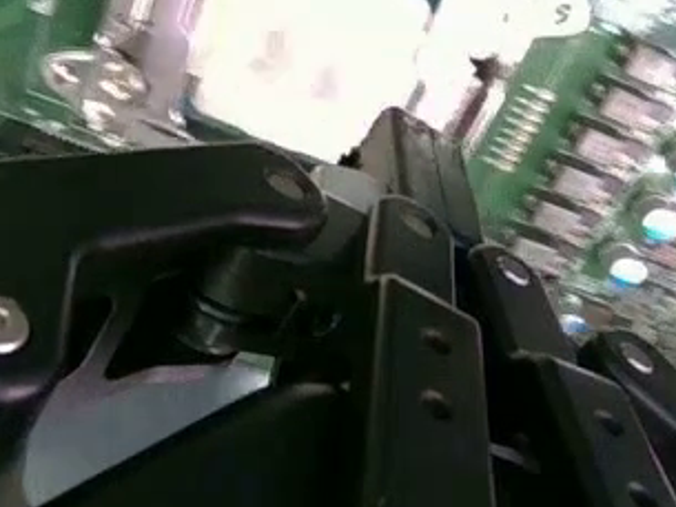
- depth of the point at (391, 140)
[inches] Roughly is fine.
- About 6 in
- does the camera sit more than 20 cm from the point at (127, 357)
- Nope
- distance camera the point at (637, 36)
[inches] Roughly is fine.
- About 7 in
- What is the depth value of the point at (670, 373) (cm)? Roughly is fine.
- About 12 cm
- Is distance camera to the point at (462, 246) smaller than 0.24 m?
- Yep
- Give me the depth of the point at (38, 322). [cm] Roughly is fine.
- About 8 cm
